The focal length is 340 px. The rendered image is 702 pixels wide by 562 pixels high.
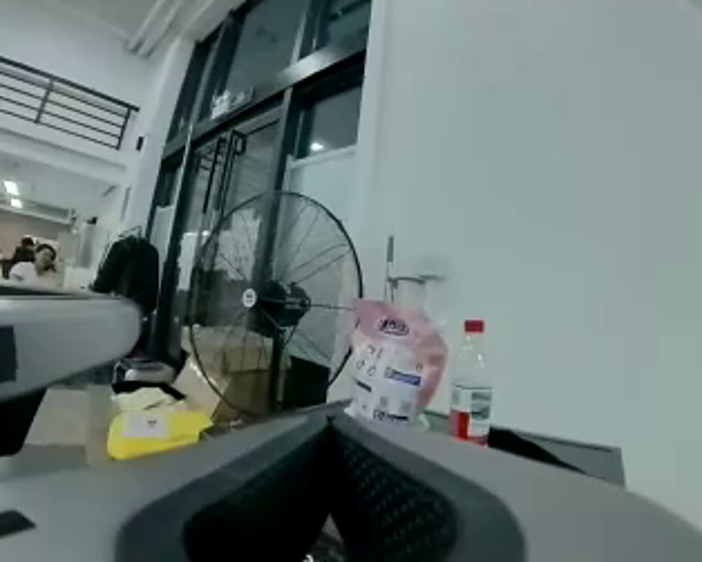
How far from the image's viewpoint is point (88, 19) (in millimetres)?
3457

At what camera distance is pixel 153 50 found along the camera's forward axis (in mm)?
4169

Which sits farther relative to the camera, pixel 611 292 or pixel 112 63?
pixel 112 63

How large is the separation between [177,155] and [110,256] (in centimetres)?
146.8

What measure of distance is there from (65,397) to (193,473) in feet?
10.07

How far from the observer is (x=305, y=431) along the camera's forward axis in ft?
0.33

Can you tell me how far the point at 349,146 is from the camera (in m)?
1.90

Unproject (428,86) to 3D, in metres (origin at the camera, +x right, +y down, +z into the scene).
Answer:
(0.302, -0.743, 1.156)

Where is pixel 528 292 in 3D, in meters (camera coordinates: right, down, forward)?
(0.503, 0.037, 0.897)

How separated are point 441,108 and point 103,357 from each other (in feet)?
4.16

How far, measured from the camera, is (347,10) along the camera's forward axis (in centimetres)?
209.4

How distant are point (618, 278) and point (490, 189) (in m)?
0.45

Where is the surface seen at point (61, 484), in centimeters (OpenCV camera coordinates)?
(-6.0, 4.4, 5.2)

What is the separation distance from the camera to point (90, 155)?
12.466 feet

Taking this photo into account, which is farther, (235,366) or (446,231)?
(235,366)

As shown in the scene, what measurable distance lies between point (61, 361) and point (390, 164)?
1251 millimetres

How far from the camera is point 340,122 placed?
2018 millimetres

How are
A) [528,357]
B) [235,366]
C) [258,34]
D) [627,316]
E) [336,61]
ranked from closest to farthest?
[627,316]
[528,357]
[235,366]
[336,61]
[258,34]

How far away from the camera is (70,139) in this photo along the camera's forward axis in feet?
11.69

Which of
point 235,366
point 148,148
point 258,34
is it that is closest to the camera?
point 235,366

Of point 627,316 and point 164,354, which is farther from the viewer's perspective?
point 164,354

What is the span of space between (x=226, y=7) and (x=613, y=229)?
15.677 feet

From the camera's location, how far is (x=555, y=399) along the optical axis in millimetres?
820
